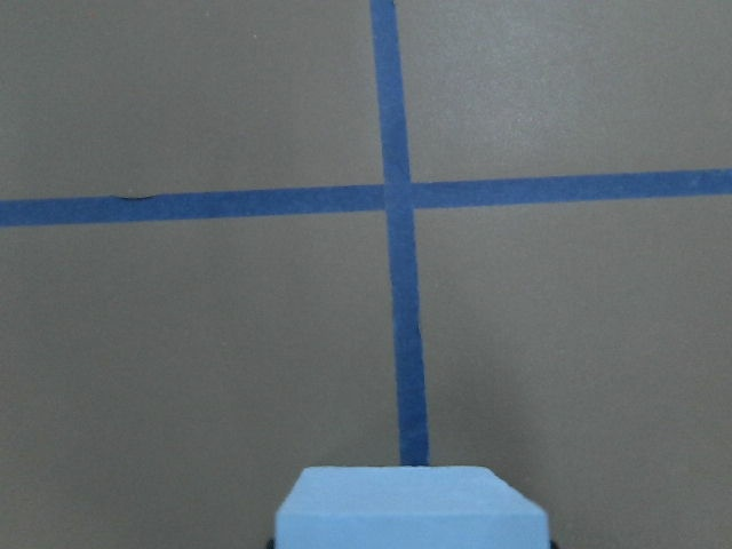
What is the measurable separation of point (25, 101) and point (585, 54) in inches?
8.56

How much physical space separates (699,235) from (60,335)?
0.233m

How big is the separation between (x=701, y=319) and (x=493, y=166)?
3.60 inches

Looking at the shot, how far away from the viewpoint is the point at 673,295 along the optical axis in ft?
0.618

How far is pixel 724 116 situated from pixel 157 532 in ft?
0.834

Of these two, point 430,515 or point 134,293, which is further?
point 134,293

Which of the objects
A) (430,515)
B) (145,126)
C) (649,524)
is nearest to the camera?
(430,515)

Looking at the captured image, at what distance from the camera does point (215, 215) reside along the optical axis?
193 mm

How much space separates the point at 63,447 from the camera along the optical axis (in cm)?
17.9

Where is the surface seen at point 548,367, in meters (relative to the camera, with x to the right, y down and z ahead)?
(0.063, 0.033, 0.183)

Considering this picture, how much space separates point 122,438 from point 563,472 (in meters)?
0.149

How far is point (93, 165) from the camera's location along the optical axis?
197 mm

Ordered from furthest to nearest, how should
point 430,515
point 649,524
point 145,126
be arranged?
point 145,126 → point 649,524 → point 430,515

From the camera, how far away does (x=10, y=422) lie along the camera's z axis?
0.591 ft

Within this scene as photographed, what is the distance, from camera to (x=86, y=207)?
0.194 meters

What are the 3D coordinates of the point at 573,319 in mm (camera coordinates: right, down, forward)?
(73, 17, 187)

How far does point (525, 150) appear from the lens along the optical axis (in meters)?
0.199

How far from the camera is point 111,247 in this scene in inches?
7.54

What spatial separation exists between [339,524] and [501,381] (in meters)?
0.089

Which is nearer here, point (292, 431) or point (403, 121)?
point (292, 431)

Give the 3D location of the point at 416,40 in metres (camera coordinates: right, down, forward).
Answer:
(0.020, -0.091, 0.207)

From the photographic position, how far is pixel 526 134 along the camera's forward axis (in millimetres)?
200

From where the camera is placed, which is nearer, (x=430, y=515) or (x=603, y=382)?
(x=430, y=515)
